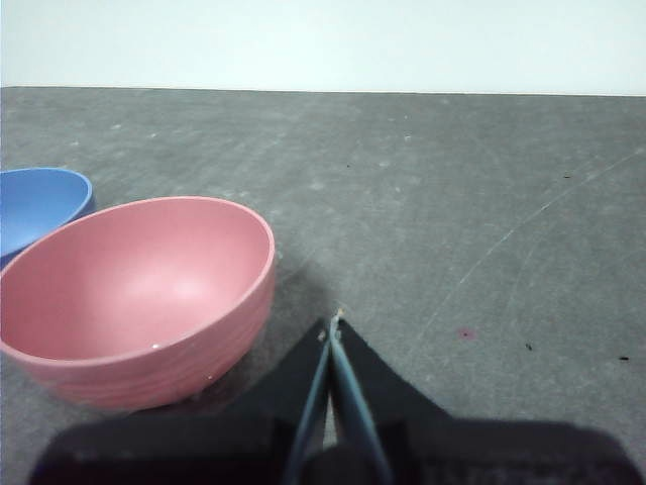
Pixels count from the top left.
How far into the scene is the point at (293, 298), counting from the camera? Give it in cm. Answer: 33.0
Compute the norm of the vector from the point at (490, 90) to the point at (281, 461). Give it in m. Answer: 0.741
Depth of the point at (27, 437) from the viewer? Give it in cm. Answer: 24.4
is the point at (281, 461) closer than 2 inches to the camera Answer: Nope
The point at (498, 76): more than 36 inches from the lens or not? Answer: Nope
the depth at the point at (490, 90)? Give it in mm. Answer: 709
